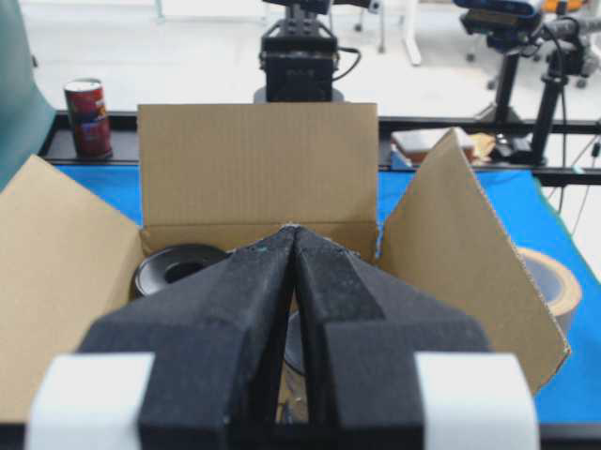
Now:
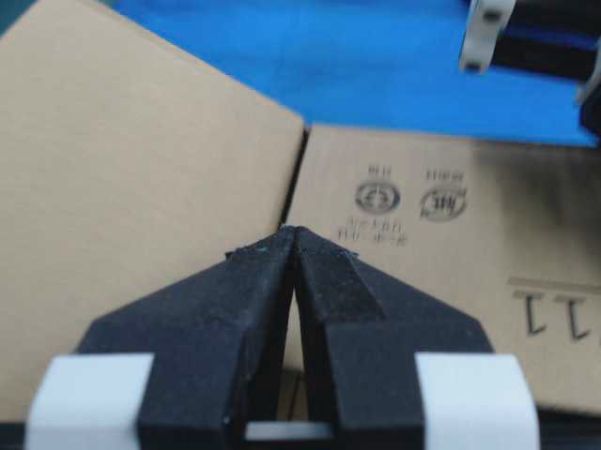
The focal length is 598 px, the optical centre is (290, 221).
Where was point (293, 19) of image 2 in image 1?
[138, 198]
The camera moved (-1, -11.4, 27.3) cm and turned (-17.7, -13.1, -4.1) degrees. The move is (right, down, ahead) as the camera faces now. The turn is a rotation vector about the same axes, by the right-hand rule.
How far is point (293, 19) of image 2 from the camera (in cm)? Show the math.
Same point in image 1: (138, 198)
Lens distortion: small
Corrected for the turn = (138, 198) rotated by (17.7, 13.1, 4.1) degrees = (283, 1)
Shift in y = 1 - 19 = -18 px
Pixels from centre = 1 - 221 = -220 px
Depth = (focal length · move down - pixels from centre · move ahead) / shift = (598 · (-11.4) - (-220) · 27.3) / (-18) = (-6817.2 - (-6006)) / (-18) = -811.2 / (-18) = 45.1 cm
